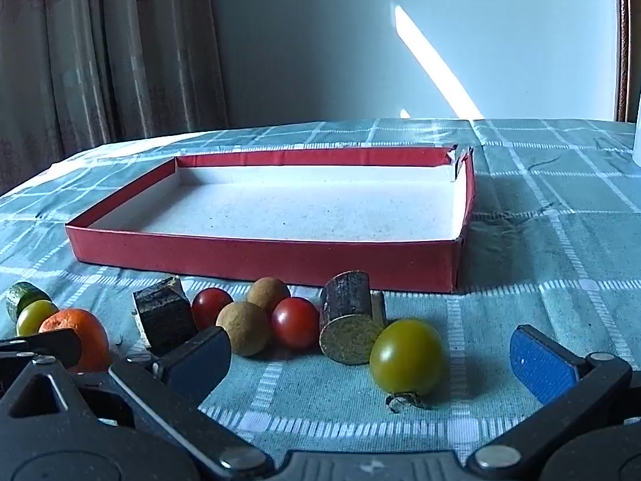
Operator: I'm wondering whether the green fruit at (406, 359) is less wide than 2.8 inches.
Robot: Yes.
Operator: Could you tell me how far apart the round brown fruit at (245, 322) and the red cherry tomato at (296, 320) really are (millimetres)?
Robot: Just about 26 millimetres.
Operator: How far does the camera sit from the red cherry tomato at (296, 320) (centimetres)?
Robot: Its depth is about 21.5 centimetres.
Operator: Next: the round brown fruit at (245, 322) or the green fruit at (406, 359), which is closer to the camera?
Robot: Should be the green fruit.
